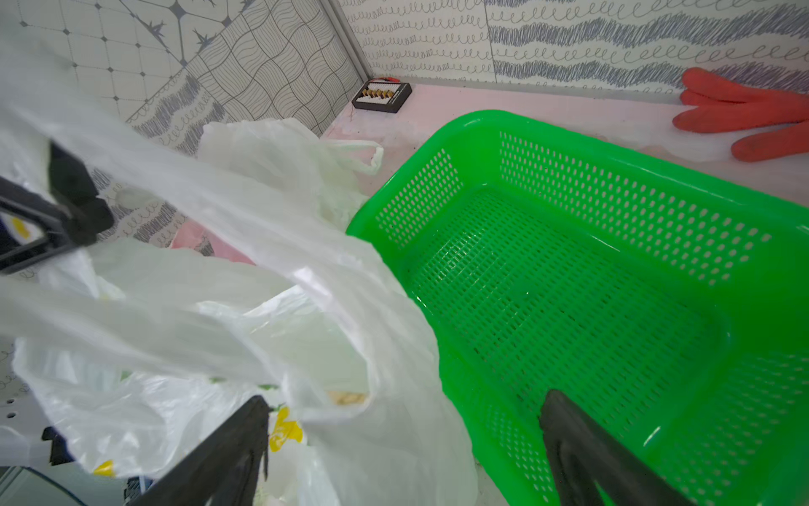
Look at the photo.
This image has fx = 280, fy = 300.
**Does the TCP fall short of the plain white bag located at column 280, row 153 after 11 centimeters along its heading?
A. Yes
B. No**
A. Yes

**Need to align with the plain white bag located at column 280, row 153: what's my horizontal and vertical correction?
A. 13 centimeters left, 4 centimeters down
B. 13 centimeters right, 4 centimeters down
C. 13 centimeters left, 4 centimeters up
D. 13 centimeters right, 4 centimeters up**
C. 13 centimeters left, 4 centimeters up

